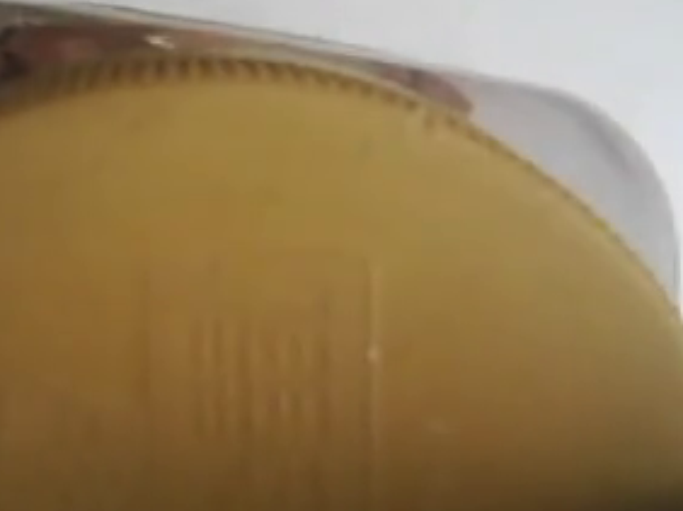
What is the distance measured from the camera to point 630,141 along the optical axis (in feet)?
1.22

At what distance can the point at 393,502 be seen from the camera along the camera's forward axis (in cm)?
8.7

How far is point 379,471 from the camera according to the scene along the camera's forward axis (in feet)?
0.28

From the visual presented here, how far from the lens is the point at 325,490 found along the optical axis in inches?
3.38

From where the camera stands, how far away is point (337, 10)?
357mm

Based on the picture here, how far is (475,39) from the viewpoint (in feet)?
1.19

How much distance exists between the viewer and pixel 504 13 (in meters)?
0.36

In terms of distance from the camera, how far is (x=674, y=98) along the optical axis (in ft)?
1.23

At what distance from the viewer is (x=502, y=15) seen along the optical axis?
1.196 ft
